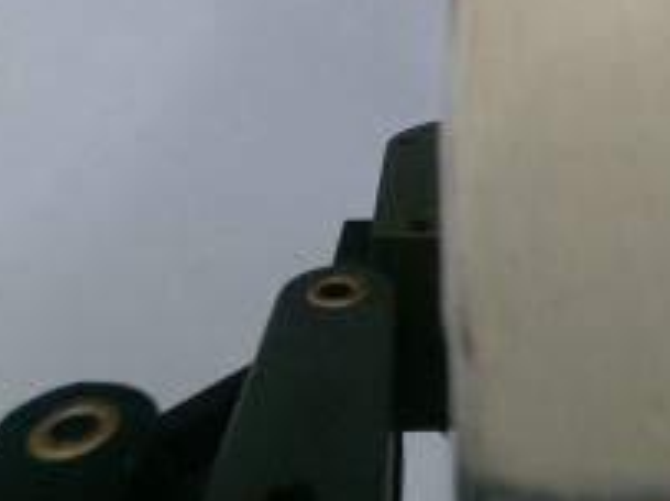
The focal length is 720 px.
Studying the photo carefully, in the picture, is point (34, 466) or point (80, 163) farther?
point (80, 163)

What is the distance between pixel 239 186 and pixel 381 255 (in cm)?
27.0

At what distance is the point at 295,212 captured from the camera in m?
0.339

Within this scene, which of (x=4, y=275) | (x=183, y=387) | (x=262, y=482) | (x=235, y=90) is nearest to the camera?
(x=262, y=482)

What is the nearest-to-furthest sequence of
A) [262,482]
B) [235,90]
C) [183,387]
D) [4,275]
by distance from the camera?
[262,482] → [183,387] → [4,275] → [235,90]

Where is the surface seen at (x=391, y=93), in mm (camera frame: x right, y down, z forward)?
(29, -81, 367)

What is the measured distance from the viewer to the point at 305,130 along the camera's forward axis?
14.15 inches

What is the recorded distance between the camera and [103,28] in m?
0.401

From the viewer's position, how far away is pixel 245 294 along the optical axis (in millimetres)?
322

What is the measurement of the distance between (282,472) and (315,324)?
0.063ft

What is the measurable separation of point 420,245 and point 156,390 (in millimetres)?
243

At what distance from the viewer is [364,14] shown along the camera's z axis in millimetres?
393

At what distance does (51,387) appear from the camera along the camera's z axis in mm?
311

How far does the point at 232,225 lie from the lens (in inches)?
13.30

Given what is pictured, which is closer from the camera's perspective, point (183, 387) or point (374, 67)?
point (183, 387)

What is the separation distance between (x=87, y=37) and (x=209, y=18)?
0.063 meters

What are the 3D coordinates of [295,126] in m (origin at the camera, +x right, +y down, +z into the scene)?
(-0.019, -0.062, 0.361)

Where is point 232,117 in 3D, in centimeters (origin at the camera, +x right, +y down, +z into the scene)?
(-5.0, -6.7, 36.7)

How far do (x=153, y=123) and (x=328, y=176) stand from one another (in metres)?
0.092

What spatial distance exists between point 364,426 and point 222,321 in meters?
0.263

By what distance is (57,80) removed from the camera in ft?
1.264

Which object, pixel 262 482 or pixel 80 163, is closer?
pixel 262 482

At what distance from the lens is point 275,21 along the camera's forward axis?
1.298ft
